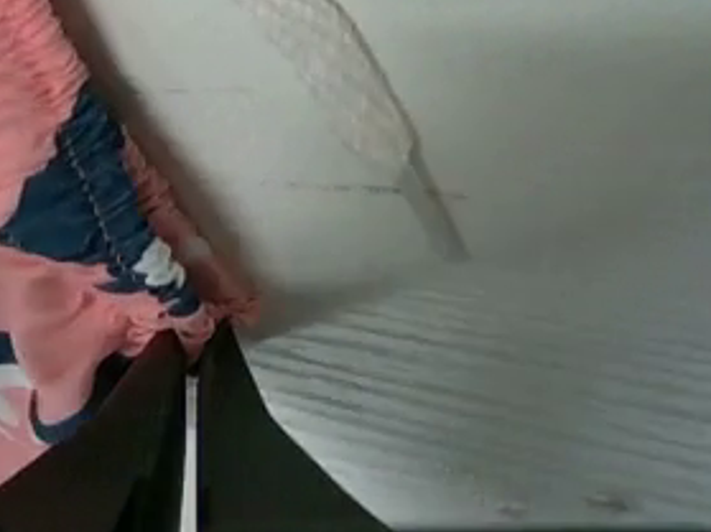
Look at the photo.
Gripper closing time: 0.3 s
What is the Euclidean distance between the spot at column 503, row 54 and the gathered elastic waistband seen at column 62, row 151?
57 millimetres
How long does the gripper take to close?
0.3 seconds.
Who's closer to the camera, the spot at column 342, row 24 or the spot at column 98, row 530?
the spot at column 98, row 530
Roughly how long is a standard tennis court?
A standard tennis court is about 23.8 metres long.
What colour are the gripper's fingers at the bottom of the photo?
Black.
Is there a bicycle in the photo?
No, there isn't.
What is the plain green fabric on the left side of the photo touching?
The fabric on the left isn't plain green; it is patterned in pink, dark blue and white, and it touches the dark gripper.
